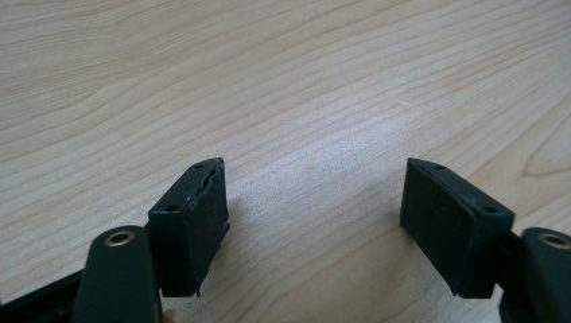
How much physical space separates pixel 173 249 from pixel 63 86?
0.403 feet

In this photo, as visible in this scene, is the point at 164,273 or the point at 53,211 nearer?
the point at 164,273

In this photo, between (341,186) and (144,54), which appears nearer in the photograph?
(341,186)

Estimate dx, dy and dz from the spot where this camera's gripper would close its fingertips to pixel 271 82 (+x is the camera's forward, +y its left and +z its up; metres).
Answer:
(0.026, 0.016, 0.045)

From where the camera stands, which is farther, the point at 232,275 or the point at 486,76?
the point at 486,76

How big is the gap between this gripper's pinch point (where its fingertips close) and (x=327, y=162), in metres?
0.011

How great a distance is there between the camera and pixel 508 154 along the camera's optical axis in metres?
0.119

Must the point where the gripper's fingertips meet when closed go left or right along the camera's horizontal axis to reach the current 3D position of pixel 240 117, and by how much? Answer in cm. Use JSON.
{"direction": "left", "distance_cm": 2.9}

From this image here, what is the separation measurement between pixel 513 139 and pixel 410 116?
0.044 metres

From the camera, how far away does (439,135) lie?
0.124 meters

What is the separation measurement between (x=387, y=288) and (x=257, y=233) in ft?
0.151

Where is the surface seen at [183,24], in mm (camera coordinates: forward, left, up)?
(162, 57, 77)

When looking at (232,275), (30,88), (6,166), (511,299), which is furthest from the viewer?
(30,88)

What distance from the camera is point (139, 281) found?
0.051 meters

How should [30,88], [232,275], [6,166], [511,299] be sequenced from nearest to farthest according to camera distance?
1. [511,299]
2. [232,275]
3. [6,166]
4. [30,88]

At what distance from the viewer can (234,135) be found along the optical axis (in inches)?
4.88

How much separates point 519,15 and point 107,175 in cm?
22.9

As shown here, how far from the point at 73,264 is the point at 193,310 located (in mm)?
45

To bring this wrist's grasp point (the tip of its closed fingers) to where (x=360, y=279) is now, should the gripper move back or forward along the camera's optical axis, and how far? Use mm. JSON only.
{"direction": "back", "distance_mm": 18}

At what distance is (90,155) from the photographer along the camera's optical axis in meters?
0.119

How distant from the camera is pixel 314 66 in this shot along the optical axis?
0.145 m

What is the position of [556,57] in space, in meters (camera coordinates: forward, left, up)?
(0.148, -0.138, 0.053)

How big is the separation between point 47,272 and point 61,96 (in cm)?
8.3

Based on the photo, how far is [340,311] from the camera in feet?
0.297

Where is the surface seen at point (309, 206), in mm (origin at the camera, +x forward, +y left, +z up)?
(108, -9, -17)

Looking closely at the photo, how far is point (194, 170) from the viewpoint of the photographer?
3.21 inches

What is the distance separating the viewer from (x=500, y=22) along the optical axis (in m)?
0.163
